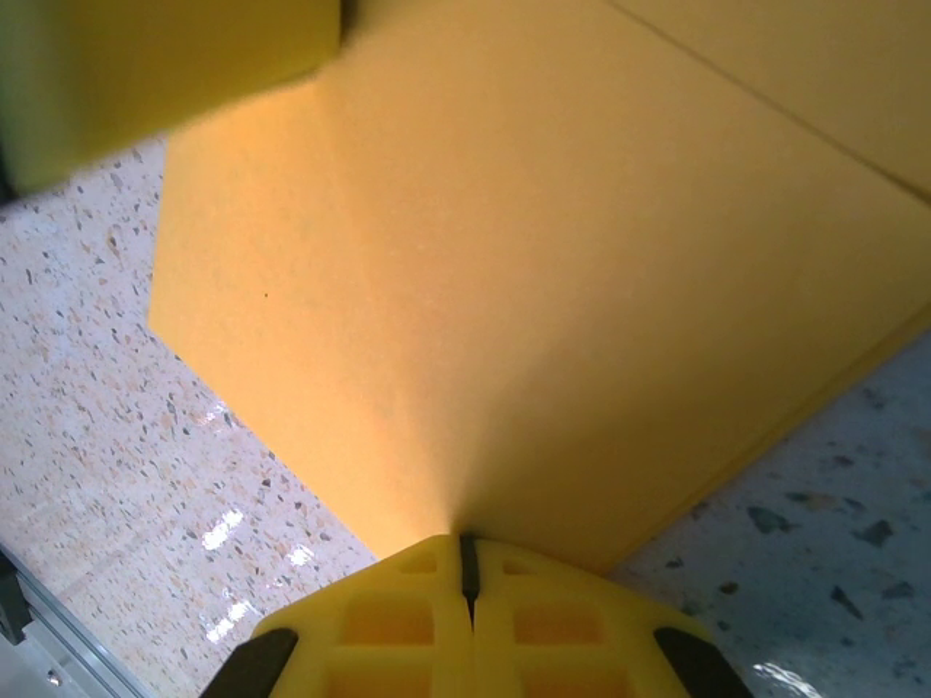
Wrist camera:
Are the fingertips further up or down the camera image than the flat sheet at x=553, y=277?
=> down
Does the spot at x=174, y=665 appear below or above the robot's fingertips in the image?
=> below
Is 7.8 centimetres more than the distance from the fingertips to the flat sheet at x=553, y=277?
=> yes
